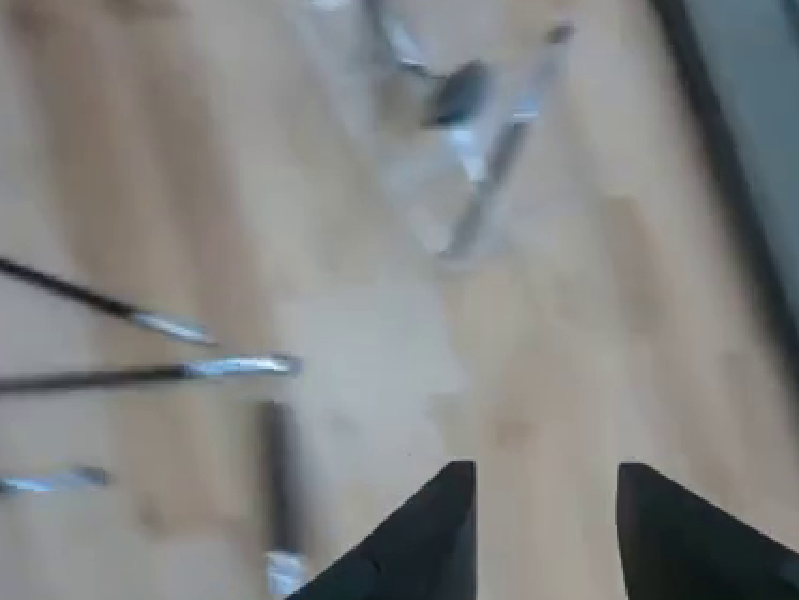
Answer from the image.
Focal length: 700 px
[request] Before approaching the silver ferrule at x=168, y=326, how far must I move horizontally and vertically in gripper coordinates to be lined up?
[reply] The alignment correction needed for the silver ferrule at x=168, y=326 in the gripper frame is 16.2 centimeters to the left and 4.4 centimeters down.
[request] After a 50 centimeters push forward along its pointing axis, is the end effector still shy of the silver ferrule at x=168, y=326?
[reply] No
